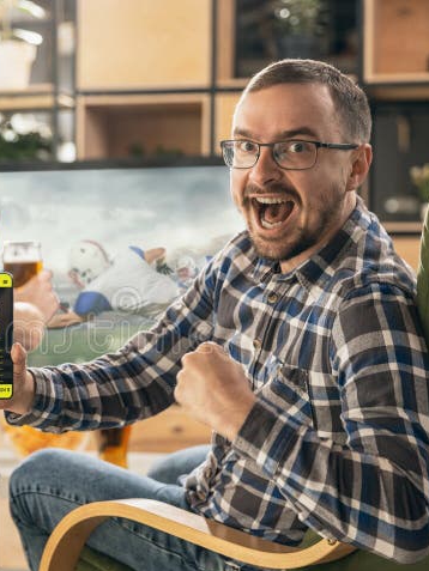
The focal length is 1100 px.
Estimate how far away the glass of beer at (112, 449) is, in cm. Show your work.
Edges: (124, 426), (124, 468)
Real size ≈ 10.0 cm
Size in the image = 468 - 426 = 42 px
Distance = focal length * real size / size in the image = 1100 * 10.0 / 42 = 261.9 cm
